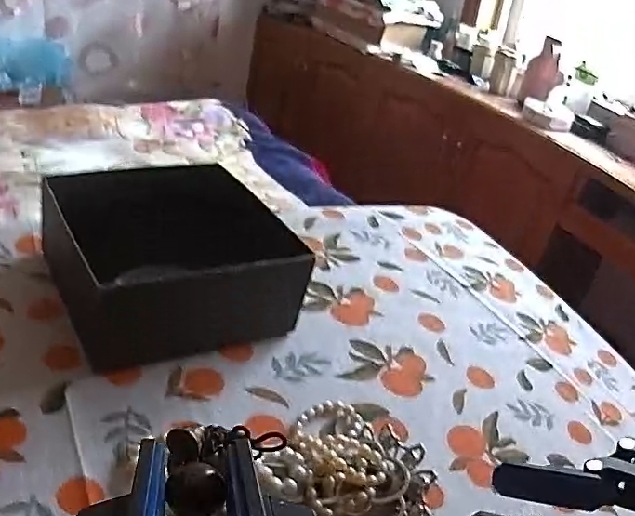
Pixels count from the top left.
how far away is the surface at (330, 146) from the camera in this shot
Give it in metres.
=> 2.05 metres.
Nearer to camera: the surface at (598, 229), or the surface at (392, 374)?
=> The surface at (392, 374).
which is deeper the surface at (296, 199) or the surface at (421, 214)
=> The surface at (296, 199).
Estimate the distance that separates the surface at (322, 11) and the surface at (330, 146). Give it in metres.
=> 0.51 metres.
